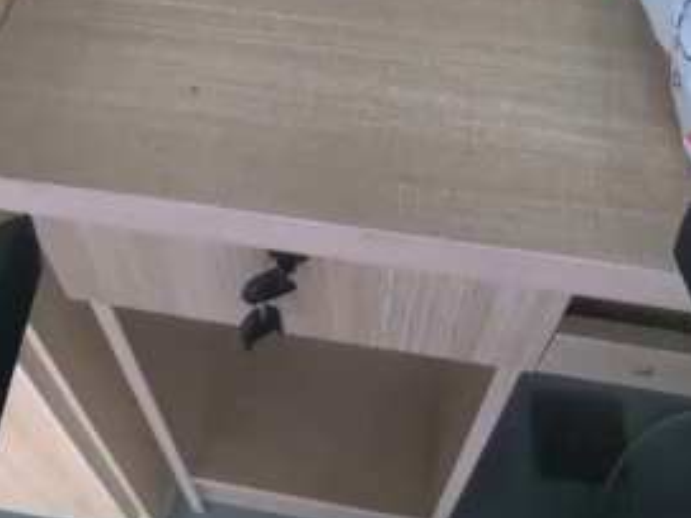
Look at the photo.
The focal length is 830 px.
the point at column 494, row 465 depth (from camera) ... 106.2 cm.
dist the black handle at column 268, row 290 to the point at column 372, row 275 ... 5.5 cm.
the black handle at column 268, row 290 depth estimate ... 42.6 cm.
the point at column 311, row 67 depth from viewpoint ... 42.9 cm.
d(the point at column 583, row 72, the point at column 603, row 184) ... 7.2 cm.
